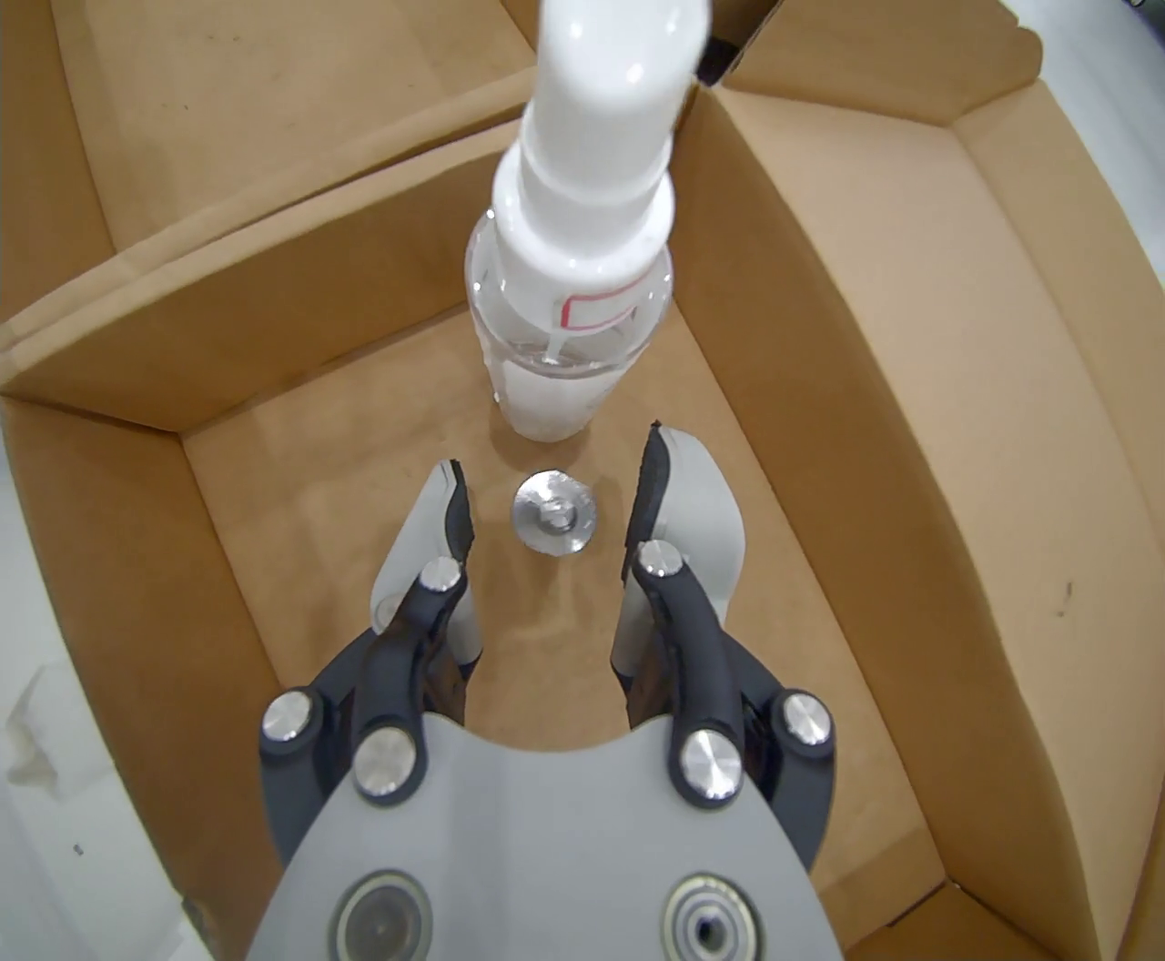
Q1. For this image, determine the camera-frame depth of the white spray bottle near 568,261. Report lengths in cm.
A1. about 5.9 cm

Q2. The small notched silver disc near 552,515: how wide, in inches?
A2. about 1.3 in

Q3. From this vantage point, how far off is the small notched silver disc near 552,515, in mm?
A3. about 164 mm

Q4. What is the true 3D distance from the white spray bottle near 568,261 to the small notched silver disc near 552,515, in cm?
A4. about 11.5 cm

